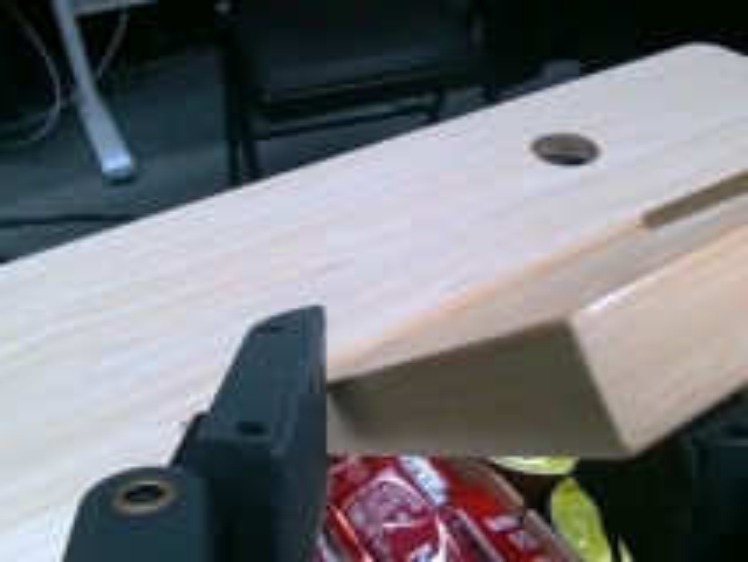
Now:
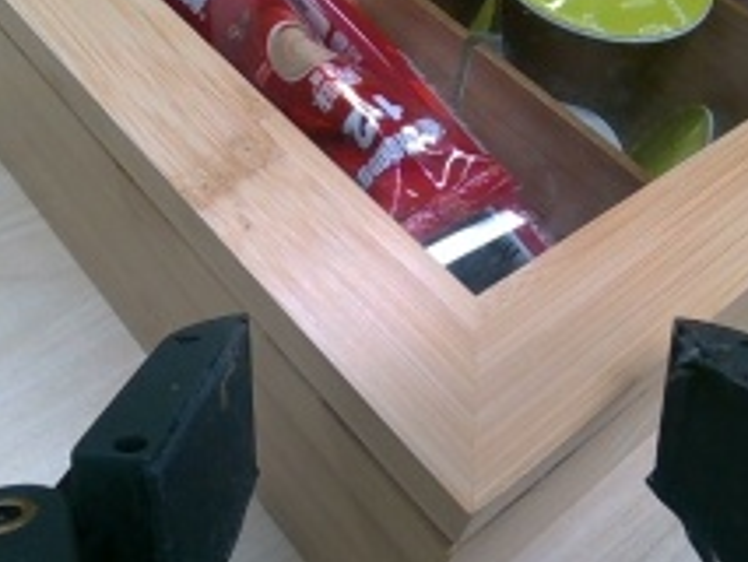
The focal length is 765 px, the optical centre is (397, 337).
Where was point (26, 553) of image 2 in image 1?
on the gripper
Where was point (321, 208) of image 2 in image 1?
out of view
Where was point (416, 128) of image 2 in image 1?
out of view
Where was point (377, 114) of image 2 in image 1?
out of view
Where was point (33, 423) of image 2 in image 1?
out of view
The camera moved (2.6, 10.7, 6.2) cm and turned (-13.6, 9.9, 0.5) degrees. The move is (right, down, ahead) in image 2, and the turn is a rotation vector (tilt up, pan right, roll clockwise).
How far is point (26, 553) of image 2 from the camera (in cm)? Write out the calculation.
In image 1: it moves with the camera, so can't triangulate
Estimated depth ≈ 6.1 cm
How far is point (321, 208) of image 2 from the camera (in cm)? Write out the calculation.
In image 1: out of view, so can't triangulate
Estimated depth ≈ 11.9 cm
